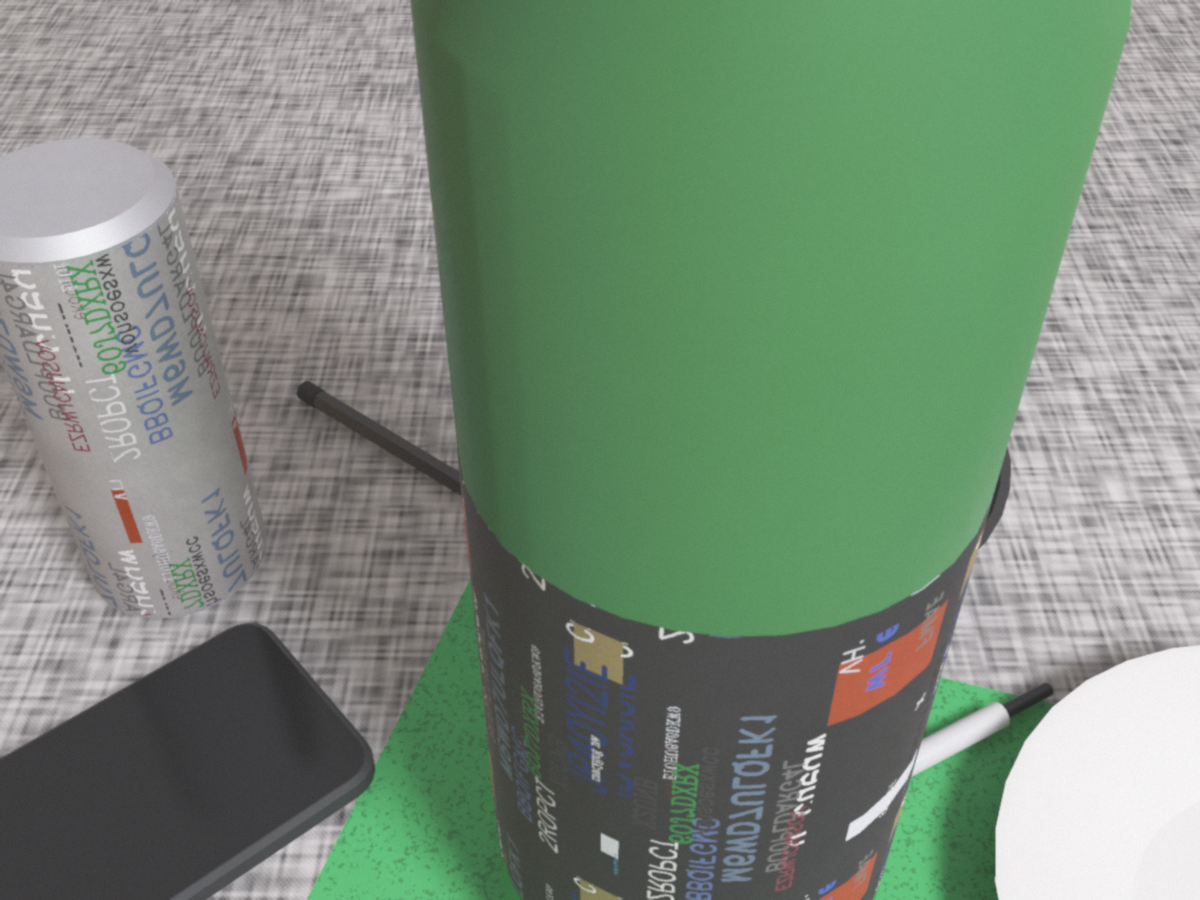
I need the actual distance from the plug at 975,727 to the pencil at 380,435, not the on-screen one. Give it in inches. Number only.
8.3
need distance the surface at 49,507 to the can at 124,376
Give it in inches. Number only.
4.8
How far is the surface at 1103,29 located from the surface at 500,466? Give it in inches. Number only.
3.7
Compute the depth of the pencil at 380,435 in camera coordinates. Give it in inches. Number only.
17.1
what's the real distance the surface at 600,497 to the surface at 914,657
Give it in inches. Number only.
2.5
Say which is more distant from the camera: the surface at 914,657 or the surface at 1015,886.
surface at 1015,886
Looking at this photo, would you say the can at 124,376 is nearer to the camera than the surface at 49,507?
Yep
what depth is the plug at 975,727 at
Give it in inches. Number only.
13.6
